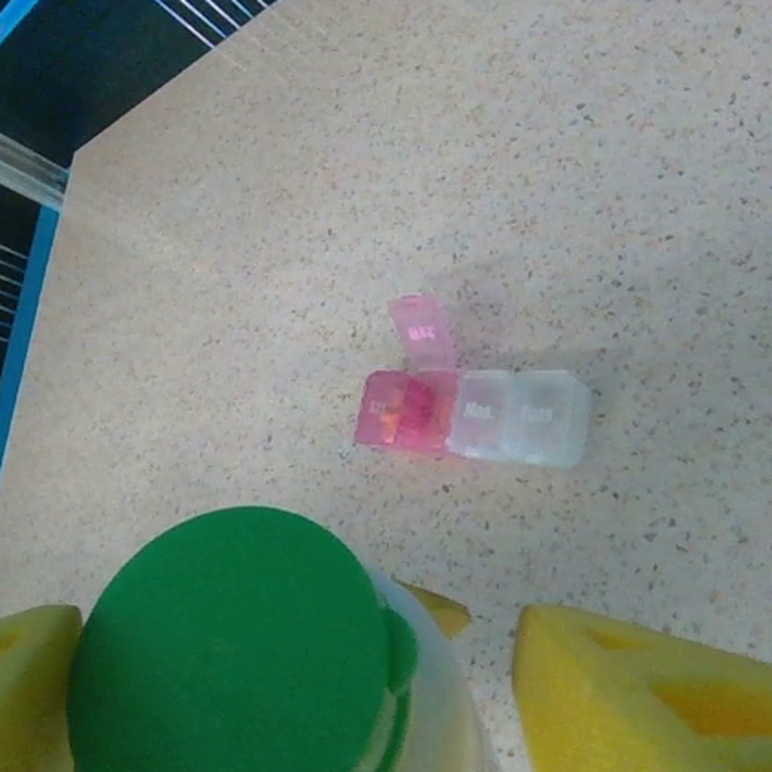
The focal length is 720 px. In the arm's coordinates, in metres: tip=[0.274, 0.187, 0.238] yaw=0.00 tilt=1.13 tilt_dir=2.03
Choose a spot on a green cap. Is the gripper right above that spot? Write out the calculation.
Green cap: pixel (233, 662)
Spot straight below the gripper: (301, 642)
Error right in the image ≈ 0.005 m (as if seen from straight overhead; perspective puts the point's pixel left of the landing spot)
Error up in the image ≈ -0.004 m
Image right, in the arm's axes = (cos(yaw), sin(yaw)) = (cos(0.00), sin(0.00)) = (1.000, 0.000)
Image up, in the arm's axes = (-sin(yaw), cos(yaw)) = (0.000, 1.000)
Move = error right × image right + error up × image up = 0.005 × (1.000, 0.000) + (-0.004) × (0.000, 1.000) = (0.005, -0.004) m
Target = tip + move = (0.274, 0.187) + (0.005, -0.004) = (0.279, 0.183) m
Distance to move = √(0.005² + (-0.004)²) = 0.006 m
Lined up (within 0.02 m)? 0.006 < 0.02, so yes
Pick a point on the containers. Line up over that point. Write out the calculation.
Containers: pixel (475, 415)
Spot straight below the gripper: (301, 642)
Error right in the image ≈ -0.078 m (as if seen from straight overhead; perspective puts the point's pixel right of the landing spot)
Error up in the image ≈ 0.124 m
Image right, in the arm's axes = (cos(yaw), sin(yaw)) = (cos(0.00), sin(0.00)) = (1.000, 0.000)
Image up, in the arm's axes = (-sin(yaw), cos(yaw)) = (0.000, 1.000)
Move = error right × image right + error up × image up = -0.078 × (1.000, 0.000) + 0.124 × (0.000, 1.000) = (-0.078, 0.124) m
Target = tip + move = (0.274, 0.187) + (-0.078, 0.124) = (0.196, 0.311) m
Distance to move = √((-0.078)² + 0.124²) = 0.146 m
Lined up before moving (within 0.02 m)? 0.146 ≥ 0.02, so no
